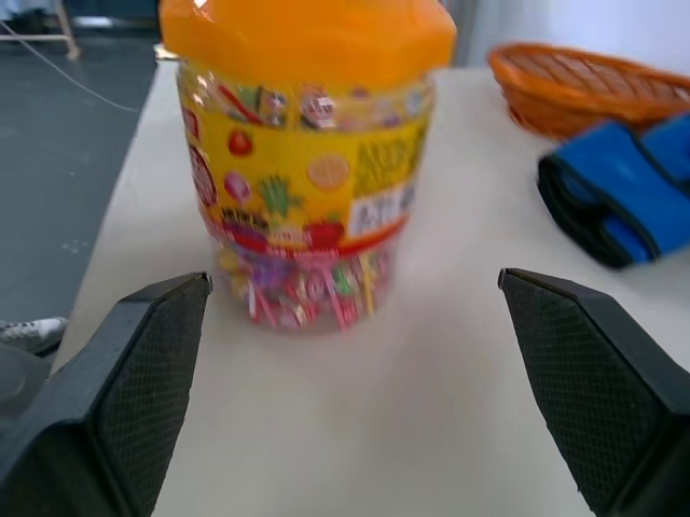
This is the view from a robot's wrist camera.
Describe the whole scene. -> A clear jar of lollipops with an orange lid and a yellow fruit-patterned label stands on a white table, beyond the open jaws of a black gripper. To the right are an orange woven basket and a folded blue item with black edging. A grey floor and part of a shoe can be seen on the left.
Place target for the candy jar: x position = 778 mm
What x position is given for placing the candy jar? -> 778 mm
Estimate depth: the point at <553, 350>. Don't use digits. -> Eight centimetres.
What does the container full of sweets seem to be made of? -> Clear plastic
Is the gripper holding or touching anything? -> No, the gripper's jaws are open and nothing is held between them.
